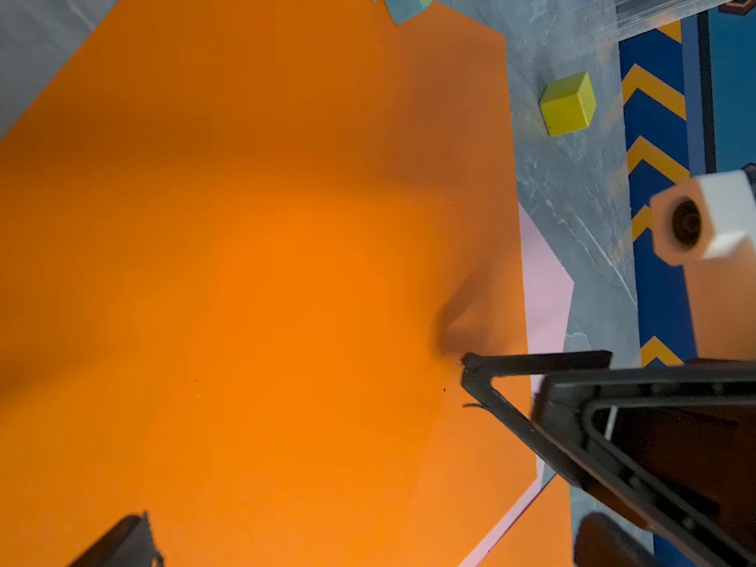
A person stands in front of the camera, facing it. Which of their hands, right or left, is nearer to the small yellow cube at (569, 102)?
left

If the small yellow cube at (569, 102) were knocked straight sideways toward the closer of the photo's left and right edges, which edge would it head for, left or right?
right

